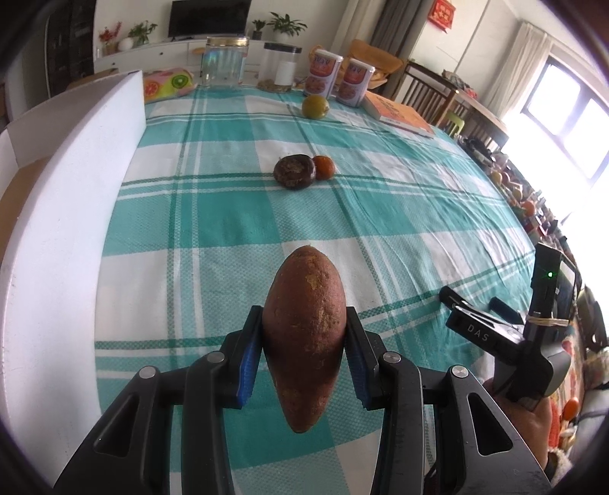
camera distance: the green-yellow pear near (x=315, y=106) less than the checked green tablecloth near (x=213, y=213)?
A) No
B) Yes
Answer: A)
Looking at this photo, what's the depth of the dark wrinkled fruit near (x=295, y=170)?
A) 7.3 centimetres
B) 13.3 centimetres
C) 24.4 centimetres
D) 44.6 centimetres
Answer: C)
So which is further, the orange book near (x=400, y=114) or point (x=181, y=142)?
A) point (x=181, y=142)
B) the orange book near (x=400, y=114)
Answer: B)
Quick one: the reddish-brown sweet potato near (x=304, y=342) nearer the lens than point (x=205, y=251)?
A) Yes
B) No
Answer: A)
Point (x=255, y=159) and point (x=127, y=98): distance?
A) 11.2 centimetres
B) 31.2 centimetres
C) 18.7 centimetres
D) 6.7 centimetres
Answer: C)
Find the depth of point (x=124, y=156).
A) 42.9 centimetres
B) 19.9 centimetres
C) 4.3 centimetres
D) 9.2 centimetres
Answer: B)
